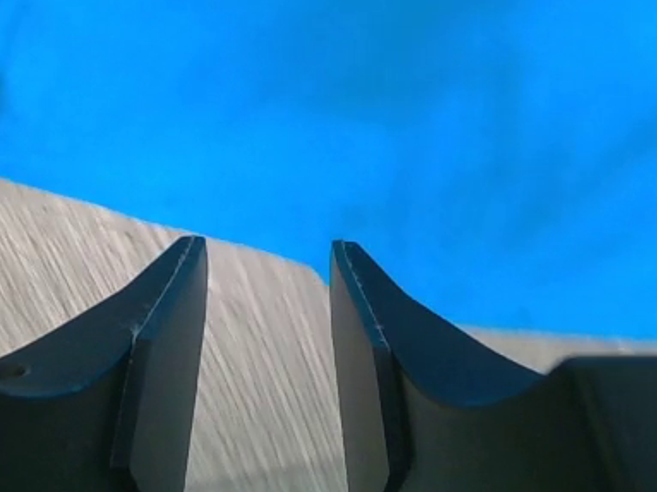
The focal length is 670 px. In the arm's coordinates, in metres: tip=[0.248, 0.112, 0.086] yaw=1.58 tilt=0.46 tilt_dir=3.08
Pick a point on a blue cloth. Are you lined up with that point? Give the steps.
Blue cloth: pixel (470, 21)
Going straight down, the gripper lands at: (260, 137)
Gap right in the image ≈ 0.063 m
Gap up in the image ≈ 0.038 m
Image right, in the arm's axes = (cos(yaw), sin(yaw)) = (cos(1.58), sin(1.58)) = (-0.009, 1.000)
Image up, in the arm's axes = (-sin(yaw), cos(yaw)) = (-1.000, -0.009)
Move = gap right × image right + gap up × image up = 0.063 × (-0.009, 1.000) + 0.038 × (-1.000, -0.009) = (-0.039, 0.063) m
New position = tip + move = (0.248, 0.112) + (-0.039, 0.063) = (0.209, 0.175) m
Length of the move = √((-0.039)² + 0.063²) = 0.074 m
Lined up (within 0.02 m)? 0.074 ≥ 0.02, so no
